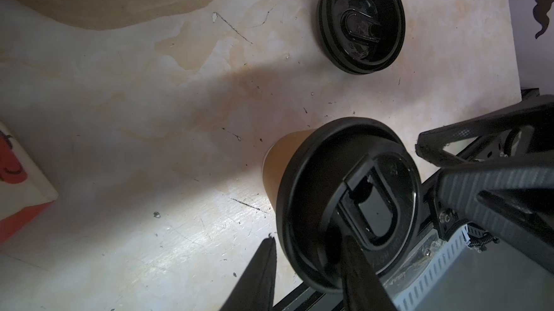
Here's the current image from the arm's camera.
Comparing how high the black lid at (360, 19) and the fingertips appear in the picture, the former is higher.
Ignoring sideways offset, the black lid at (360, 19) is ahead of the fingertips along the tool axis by 7 inches.
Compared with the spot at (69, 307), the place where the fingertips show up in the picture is higher.
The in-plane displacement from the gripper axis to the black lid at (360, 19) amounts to 2 inches to the right and 3 inches up.
